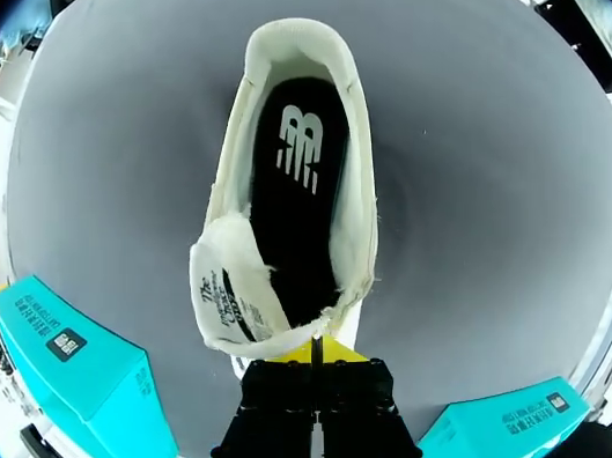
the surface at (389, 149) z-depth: 18.9 centimeters
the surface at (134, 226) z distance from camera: 21.2 centimeters
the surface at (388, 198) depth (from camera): 19.6 centimeters
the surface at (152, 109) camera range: 19.2 centimeters
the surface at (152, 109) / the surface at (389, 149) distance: 23.4 centimeters
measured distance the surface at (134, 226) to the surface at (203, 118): 13.0 centimeters
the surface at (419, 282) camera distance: 20.6 centimeters
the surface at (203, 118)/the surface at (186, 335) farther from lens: The surface at (186, 335)
